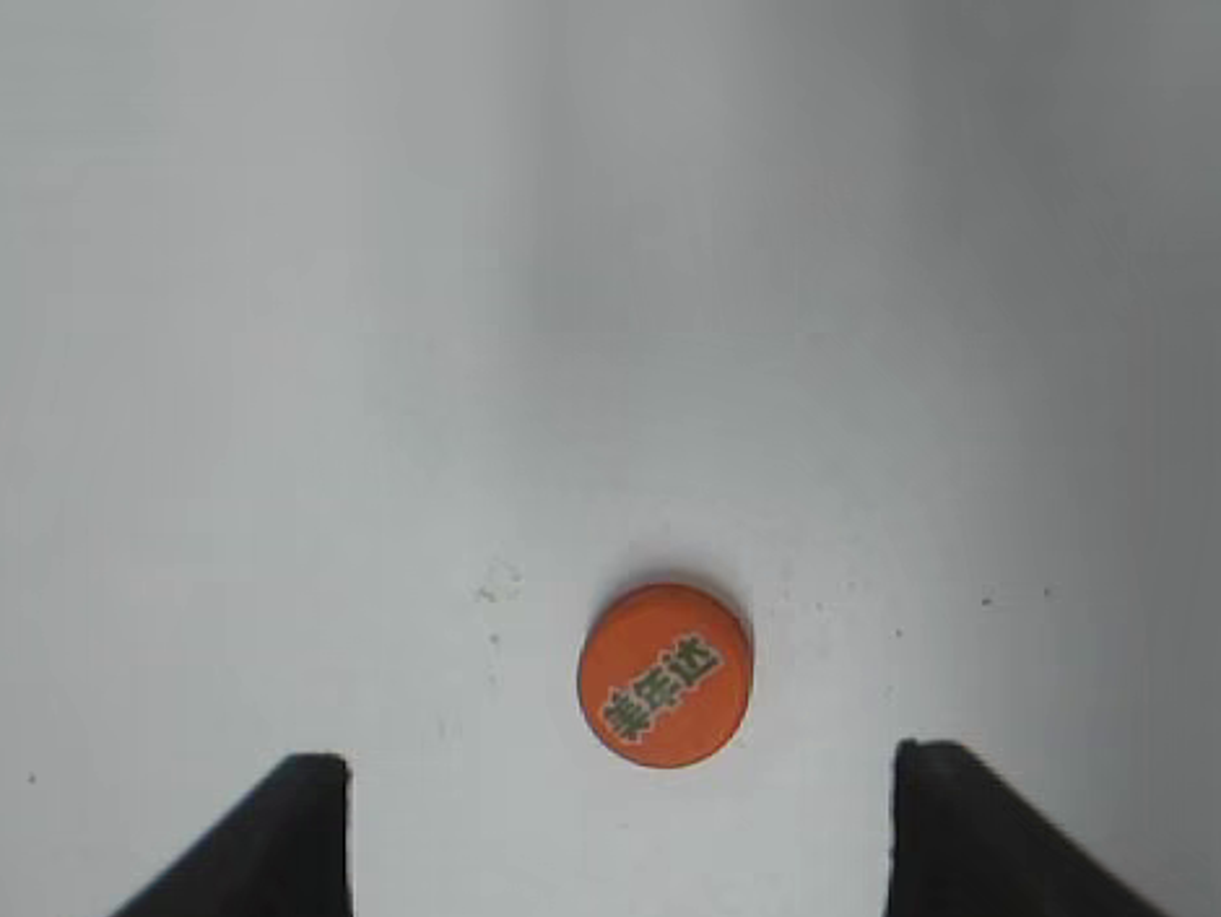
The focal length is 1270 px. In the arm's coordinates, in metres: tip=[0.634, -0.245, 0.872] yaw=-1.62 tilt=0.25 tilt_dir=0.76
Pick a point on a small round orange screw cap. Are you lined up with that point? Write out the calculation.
Small round orange screw cap: pixel (666, 668)
Spot straight below the gripper: (702, 622)
Offset right in the image ≈ -0.006 m
Offset up in the image ≈ -0.007 m
Image right, in the arm's axes = (cos(yaw), sin(yaw)) = (cos(-1.62), sin(-1.62)) = (-0.049, -0.999)
Image up, in the arm's axes = (-sin(yaw), cos(yaw)) = (0.999, -0.049)
Move = offset right * image right + offset up * image up = -0.006 * (-0.049, -0.999) + (-0.007) * (0.999, -0.049) = (-0.007, 0.006) m
New position = tip + move = (0.634, -0.245) + (-0.007, 0.006) = (0.627, -0.239) m
Length of the move = sqrt((-0.007)^2 + 0.006^2) = 0.009 m
Lined up (within 0.02 m)? 0.009 < 0.02, so yes
